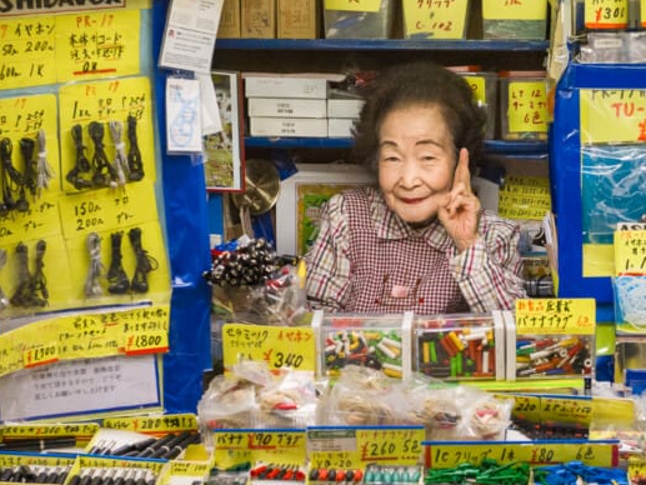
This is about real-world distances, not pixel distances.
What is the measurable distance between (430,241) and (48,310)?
1.40m

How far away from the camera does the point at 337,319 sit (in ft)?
12.3

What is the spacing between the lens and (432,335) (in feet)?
11.9

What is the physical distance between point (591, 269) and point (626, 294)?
35 cm

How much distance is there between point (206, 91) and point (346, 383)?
1093mm

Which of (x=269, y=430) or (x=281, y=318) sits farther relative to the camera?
(x=281, y=318)

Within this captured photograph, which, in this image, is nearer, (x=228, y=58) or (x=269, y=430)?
(x=269, y=430)

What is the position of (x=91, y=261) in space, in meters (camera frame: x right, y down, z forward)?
(-0.69, 0.06, 3.81)

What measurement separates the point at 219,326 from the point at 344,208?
0.69 meters

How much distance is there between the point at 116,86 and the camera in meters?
3.79

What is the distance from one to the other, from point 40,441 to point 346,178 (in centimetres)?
179

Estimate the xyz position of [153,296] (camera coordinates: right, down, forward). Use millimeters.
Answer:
(-525, 172, 3897)

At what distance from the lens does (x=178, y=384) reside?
3.99m

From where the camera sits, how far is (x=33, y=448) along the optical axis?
11.6 ft

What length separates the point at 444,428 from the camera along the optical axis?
3.25 meters

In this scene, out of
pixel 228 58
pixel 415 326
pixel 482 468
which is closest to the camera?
pixel 482 468

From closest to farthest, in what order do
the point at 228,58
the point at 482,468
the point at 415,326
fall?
the point at 482,468
the point at 415,326
the point at 228,58

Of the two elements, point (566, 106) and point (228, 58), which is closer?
point (566, 106)

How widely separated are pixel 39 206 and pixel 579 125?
5.99 feet

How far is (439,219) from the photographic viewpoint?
14.7 ft

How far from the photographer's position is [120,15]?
148 inches

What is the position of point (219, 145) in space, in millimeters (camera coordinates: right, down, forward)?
(-393, -371, 4817)

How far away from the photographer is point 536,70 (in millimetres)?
4907
